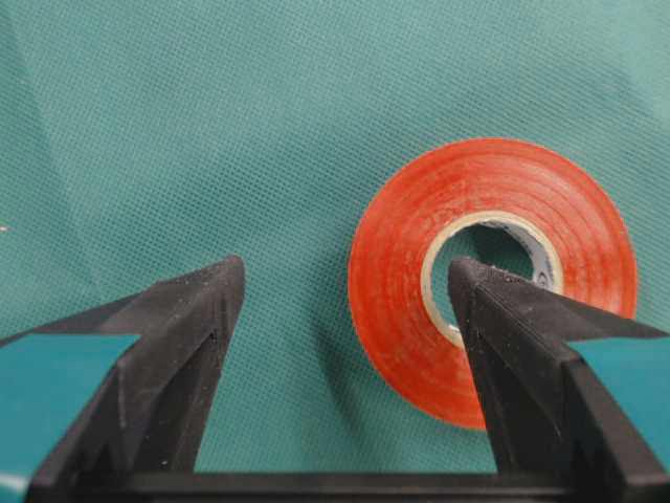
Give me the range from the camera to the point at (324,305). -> 19.2 cm
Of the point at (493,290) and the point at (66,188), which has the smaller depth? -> The point at (493,290)
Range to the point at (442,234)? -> 17.3 cm
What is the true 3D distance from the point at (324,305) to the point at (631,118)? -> 10.1 cm
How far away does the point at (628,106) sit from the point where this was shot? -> 19.2 cm
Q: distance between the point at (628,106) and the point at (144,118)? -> 13.7 cm
